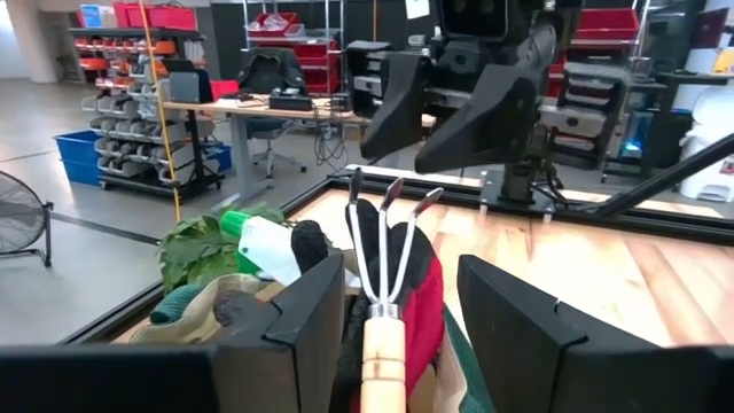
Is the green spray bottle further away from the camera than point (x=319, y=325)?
Yep.
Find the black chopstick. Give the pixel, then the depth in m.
I'd need a view that shows the black chopstick, and this one doesn't.
